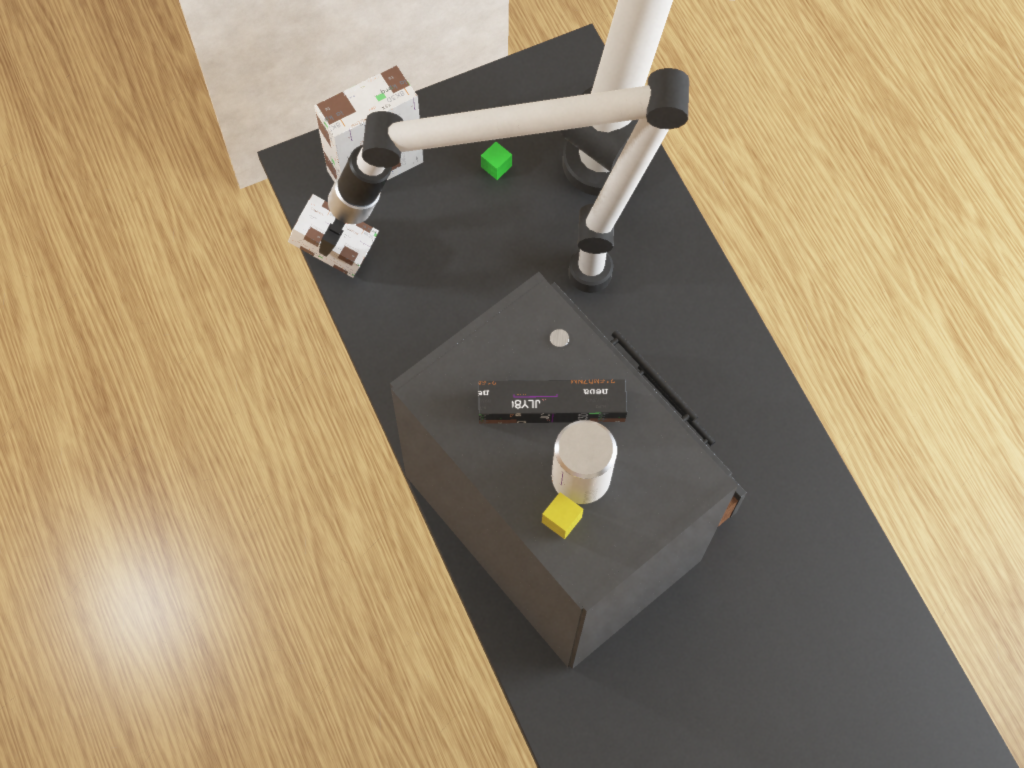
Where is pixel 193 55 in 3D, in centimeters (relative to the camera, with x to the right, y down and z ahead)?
(-71.8, -74.1, 334.8)

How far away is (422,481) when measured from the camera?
7.086 feet

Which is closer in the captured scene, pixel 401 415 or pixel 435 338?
pixel 401 415

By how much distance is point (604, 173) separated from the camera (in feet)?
7.906

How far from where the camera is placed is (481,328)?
6.394ft

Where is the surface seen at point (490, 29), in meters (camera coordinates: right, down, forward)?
(-0.045, -0.741, 3.103)

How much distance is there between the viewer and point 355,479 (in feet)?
9.771

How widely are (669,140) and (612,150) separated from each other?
3.291ft

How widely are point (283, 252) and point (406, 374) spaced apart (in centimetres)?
131.9

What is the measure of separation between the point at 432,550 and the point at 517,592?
33.32 inches

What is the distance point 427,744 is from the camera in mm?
2785

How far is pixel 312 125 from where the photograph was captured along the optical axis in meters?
3.127

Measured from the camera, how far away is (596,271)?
232.9 cm

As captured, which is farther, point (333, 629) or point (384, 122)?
point (333, 629)

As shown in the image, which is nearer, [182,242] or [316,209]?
[316,209]

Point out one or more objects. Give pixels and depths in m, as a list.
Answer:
- box (347, 244): 2.286 m
- block (562, 515): 1.818 m

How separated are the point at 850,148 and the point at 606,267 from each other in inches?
45.52

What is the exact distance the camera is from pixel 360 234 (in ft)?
7.526
